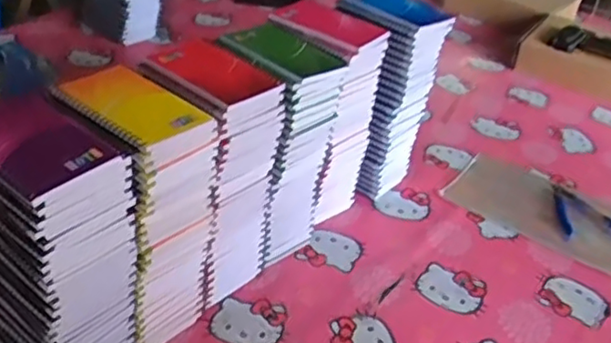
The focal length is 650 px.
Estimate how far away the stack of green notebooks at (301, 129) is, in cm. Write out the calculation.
Endpoints: (260, 24), (307, 240)
Real size ≈ 26.8 cm
Size in pixels = √((307 - 260)² + (240 - 24)²) = 221 px
Distance = focal length × real size / size in pixels = 650 × 26.8 / 221 = 78.8 cm
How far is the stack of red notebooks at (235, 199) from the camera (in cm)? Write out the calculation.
Endpoints: (188, 39), (254, 277)
Real size ≈ 27.6 cm
Size in pixels = √((254 - 188)² + (277 - 39)²) = 247 px
Distance = focal length × real size / size in pixels = 650 × 27.6 / 247 = 72.6 cm
